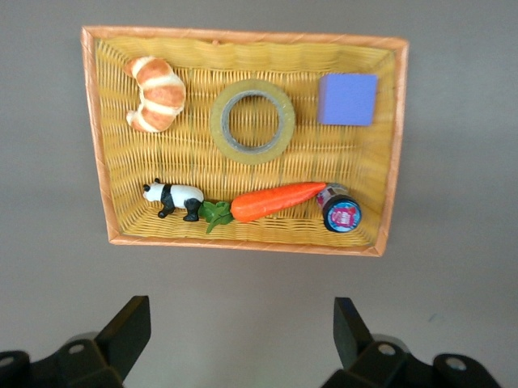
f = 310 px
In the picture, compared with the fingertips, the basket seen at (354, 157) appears higher.
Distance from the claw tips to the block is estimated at 0.312 m.
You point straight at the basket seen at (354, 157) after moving 0.147 m right and 0.095 m up.
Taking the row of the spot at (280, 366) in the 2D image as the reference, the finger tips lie above it.
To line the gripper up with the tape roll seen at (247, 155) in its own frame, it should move 0.009 m left and 0.095 m up.
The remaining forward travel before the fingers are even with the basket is 0.307 m.
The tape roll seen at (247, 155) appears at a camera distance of 0.421 m.
